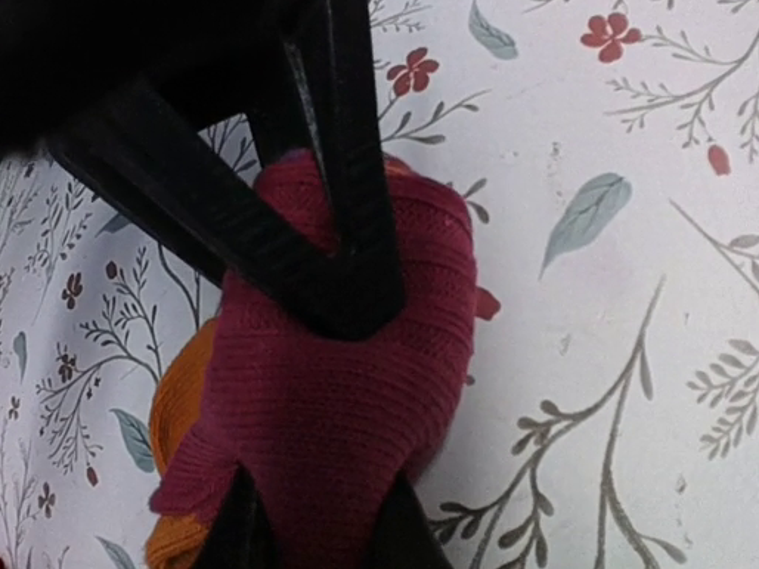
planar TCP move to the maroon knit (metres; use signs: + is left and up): (0.00, 0.03)
